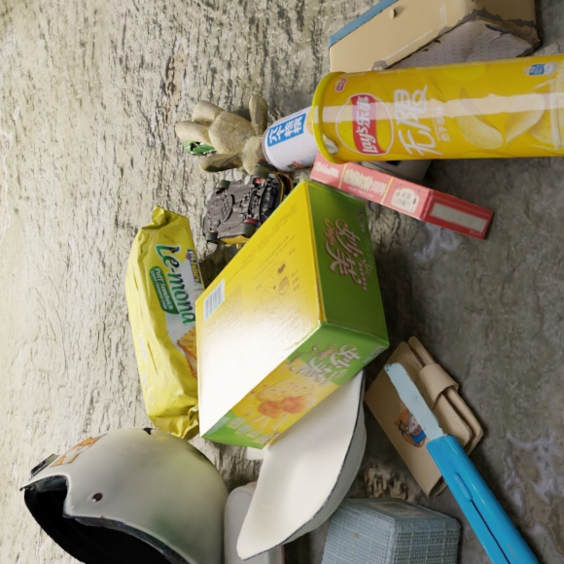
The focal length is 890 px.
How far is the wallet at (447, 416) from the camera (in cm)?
74.7
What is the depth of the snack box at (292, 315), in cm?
79.8
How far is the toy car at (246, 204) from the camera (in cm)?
88.8
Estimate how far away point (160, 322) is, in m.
0.991
